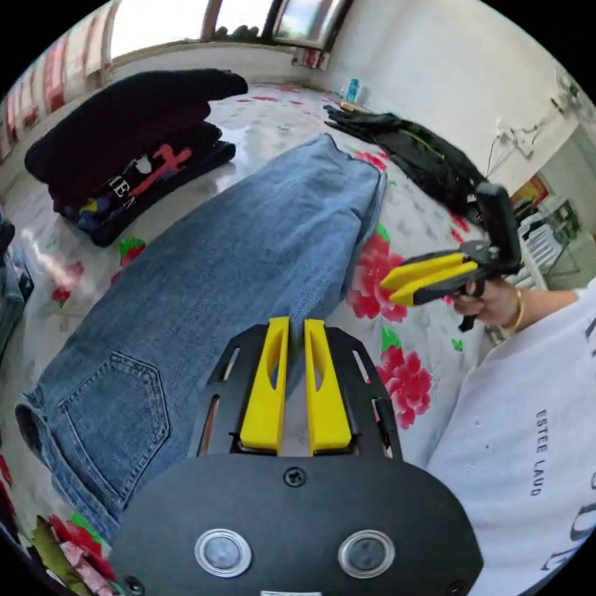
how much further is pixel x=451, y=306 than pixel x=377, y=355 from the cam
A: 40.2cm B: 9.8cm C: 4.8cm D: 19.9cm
B
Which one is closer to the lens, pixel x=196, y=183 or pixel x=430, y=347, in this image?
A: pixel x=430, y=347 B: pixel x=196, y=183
A
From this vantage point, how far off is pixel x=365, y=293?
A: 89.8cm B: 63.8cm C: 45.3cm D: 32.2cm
D
